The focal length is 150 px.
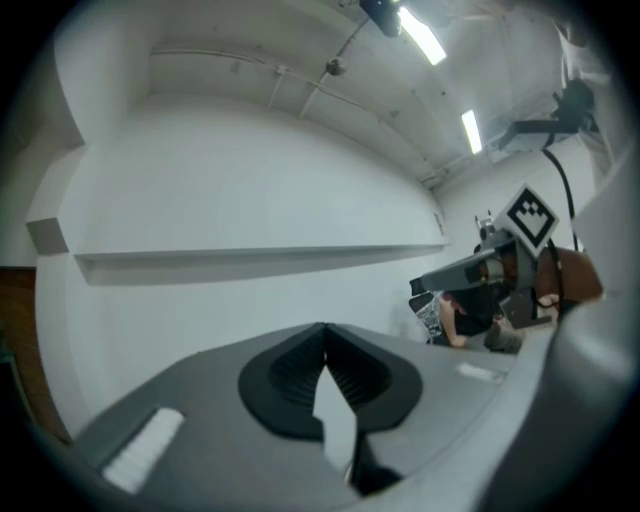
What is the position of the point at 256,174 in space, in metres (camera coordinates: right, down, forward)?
(-0.431, -0.510, 0.889)

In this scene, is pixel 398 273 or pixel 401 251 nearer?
pixel 398 273

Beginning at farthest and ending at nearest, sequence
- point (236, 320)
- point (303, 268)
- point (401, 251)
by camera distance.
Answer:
point (401, 251) → point (303, 268) → point (236, 320)

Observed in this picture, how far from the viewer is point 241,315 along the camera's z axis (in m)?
0.753

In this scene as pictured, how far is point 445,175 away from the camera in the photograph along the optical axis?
2.868 m

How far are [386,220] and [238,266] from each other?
57.72 inches

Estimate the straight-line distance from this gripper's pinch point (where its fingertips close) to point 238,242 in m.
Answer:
0.757

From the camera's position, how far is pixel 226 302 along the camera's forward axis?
730 millimetres

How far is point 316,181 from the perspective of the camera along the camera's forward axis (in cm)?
116.2

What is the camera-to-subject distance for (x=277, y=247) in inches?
32.73

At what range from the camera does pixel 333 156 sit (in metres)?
1.420

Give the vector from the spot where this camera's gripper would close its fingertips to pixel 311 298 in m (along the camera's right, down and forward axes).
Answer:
(-0.079, 0.270, 0.900)

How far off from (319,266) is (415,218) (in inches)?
73.48

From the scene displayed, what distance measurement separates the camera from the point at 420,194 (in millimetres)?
2724

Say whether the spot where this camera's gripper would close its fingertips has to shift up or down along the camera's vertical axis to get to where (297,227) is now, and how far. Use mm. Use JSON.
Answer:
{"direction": "up", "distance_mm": 206}

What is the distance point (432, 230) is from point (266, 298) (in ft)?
9.683

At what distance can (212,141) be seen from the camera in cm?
76.8

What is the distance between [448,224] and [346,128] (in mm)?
3494

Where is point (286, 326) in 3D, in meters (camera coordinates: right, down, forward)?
(-0.219, 0.465, 0.866)

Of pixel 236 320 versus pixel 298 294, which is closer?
pixel 236 320

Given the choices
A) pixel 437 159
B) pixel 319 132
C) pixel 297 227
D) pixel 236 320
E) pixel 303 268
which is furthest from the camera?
pixel 437 159

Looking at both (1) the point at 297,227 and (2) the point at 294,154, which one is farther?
(2) the point at 294,154

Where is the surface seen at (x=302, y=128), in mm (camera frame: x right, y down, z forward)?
(-202, -1287, 1314)

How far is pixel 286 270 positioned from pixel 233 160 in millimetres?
819

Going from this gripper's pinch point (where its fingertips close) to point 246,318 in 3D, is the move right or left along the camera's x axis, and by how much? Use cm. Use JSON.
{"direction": "left", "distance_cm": 43.4}

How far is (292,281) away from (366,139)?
7.236ft

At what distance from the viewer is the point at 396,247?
1660 millimetres
